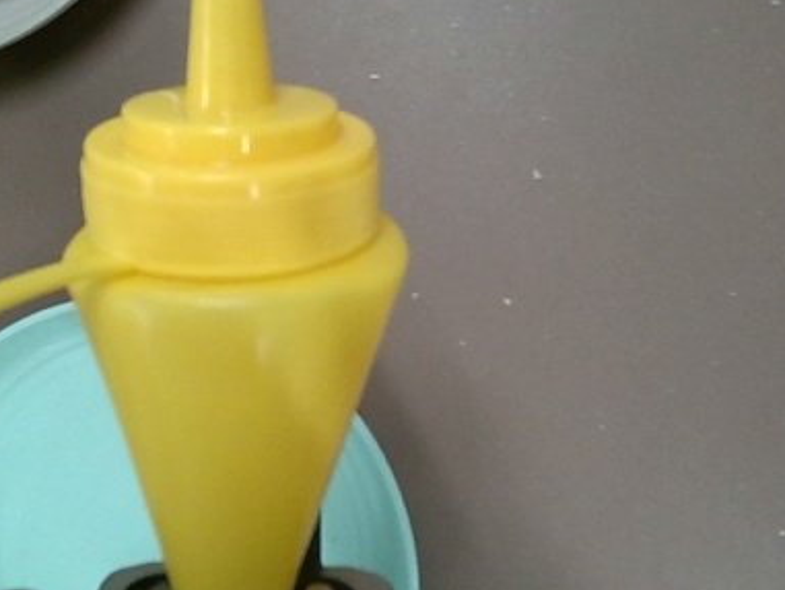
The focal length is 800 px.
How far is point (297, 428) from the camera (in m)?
0.10
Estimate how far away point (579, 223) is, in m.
0.28
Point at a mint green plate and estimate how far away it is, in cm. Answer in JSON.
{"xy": [11, 492], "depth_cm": 30.4}
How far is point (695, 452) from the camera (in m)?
0.28
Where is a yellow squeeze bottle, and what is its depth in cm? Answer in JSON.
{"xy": [231, 186], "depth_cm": 9.3}
